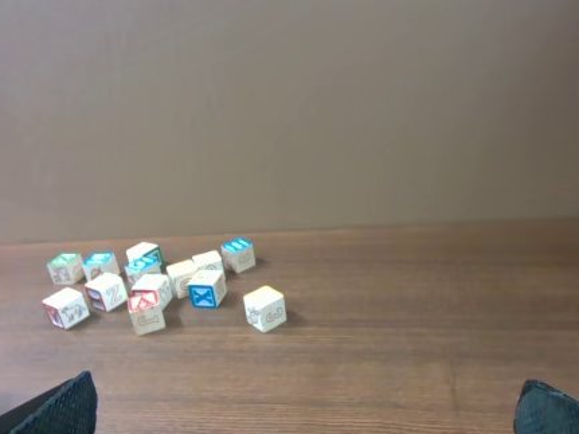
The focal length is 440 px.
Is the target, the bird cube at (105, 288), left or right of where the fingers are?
left

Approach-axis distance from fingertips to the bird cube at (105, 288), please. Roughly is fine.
33 centimeters

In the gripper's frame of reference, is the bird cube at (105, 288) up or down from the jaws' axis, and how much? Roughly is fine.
down: 17 centimeters

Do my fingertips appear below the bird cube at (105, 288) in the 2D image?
yes

